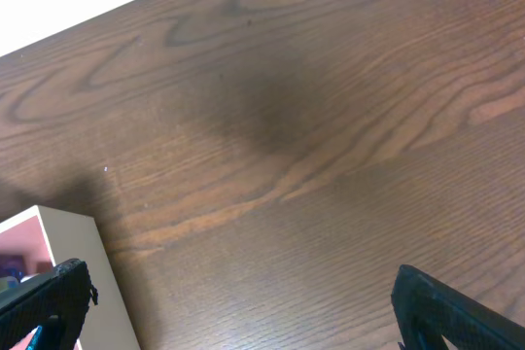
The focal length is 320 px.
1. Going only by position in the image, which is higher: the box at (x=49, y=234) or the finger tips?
The box at (x=49, y=234) is higher in the image.
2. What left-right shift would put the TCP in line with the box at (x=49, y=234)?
With respect to the gripper tips, the lateral displacement of the box is 6.6 inches left.
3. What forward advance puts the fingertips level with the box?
Ignoring sideways offset, the box is ahead of the fingertips along the gripper's pointing direction by 6.2 inches.
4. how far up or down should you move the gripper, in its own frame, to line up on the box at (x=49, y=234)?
The up/down move of the end effector in its own frame that lines it up with the box at (x=49, y=234) is 3.7 inches down.
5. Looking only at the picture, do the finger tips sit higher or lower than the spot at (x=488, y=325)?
In the picture, the finger tips appear higher than the spot at (x=488, y=325).
